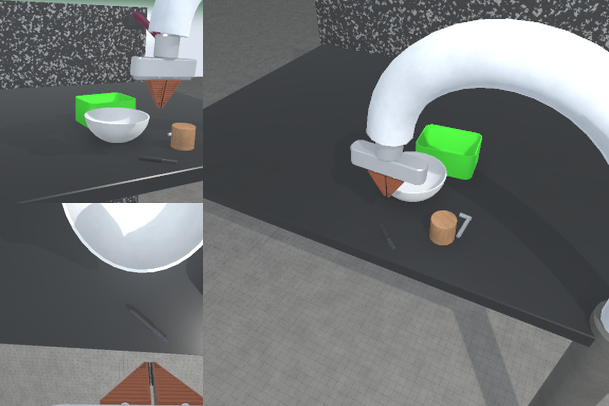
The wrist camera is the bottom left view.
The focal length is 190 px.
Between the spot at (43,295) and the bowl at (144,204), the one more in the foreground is the bowl at (144,204).
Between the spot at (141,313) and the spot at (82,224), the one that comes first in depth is the spot at (82,224).
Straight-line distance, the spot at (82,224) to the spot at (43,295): 12 centimeters.
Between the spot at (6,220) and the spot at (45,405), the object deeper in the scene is the spot at (45,405).
